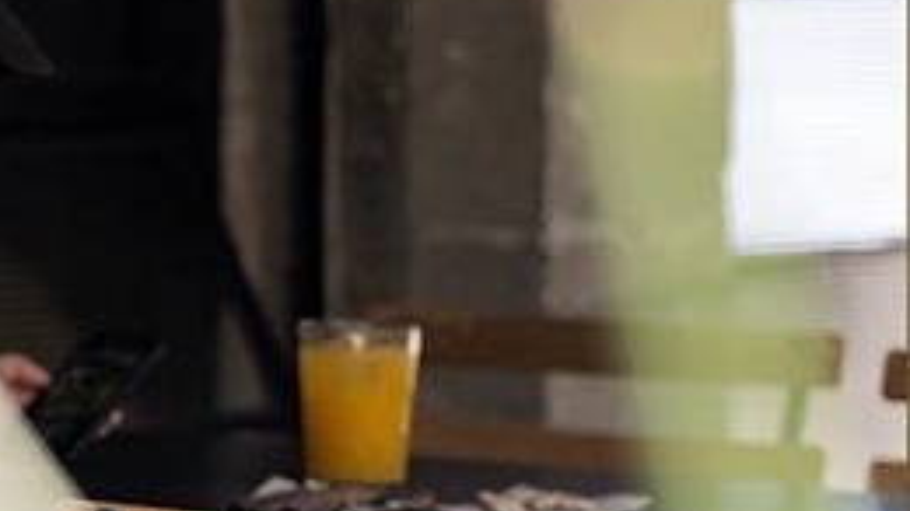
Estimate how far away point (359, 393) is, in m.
10.906
